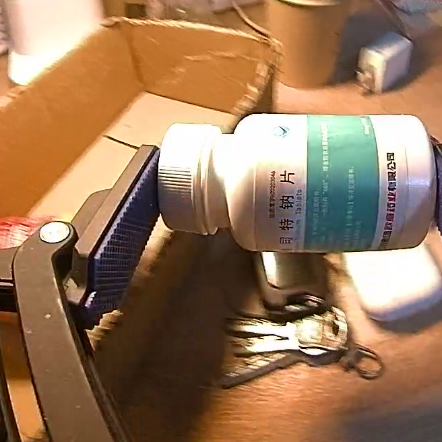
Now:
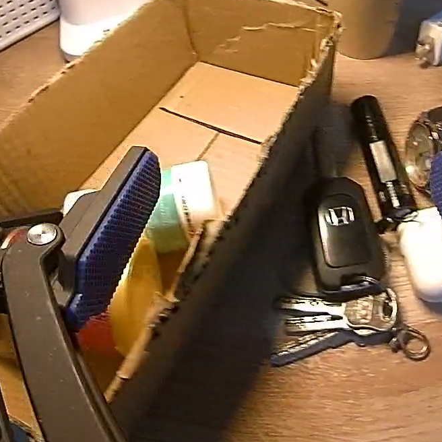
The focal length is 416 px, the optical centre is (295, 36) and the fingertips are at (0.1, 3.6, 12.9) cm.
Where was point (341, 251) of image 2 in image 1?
[285, 272]
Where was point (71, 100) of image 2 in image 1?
[20, 125]
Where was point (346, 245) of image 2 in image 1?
[289, 266]
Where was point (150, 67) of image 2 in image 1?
[96, 96]
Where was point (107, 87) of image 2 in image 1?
[54, 113]
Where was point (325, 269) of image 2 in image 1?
[269, 290]
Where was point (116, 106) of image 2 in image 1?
[62, 133]
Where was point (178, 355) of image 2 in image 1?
[129, 378]
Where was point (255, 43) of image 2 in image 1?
[198, 73]
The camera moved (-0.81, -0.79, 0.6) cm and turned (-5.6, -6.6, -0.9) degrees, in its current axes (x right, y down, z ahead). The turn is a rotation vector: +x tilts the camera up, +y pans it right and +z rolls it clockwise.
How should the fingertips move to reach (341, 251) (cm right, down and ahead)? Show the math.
Same point in image 1: (285, 272)
Lens distortion: too large to triangulate
Depth ≈ 18.1 cm
Right of the camera ≈ 2.3 cm
Down from the camera ≈ 10.4 cm
From the fingertips = (right, down, depth) - fingertips = (2.3, 10.4, 18.1) - (0.1, 3.6, 12.9) = (2.2, 6.8, 5.2) cm
If I closed now, would that point be between the fingertips? no
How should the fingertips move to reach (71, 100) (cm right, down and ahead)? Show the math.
Same point in image 1: (20, 125)
Lens distortion: too large to triangulate
Depth ≈ 21.1 cm
Right of the camera ≈ -12.8 cm
Down from the camera ≈ 3.6 cm
From the fingertips = (right, down, depth) - fingertips = (-12.8, 3.6, 21.1) - (0.1, 3.6, 12.9) = (-12.9, 0.0, 8.2) cm
If I closed now, would that point be between the fingertips? no
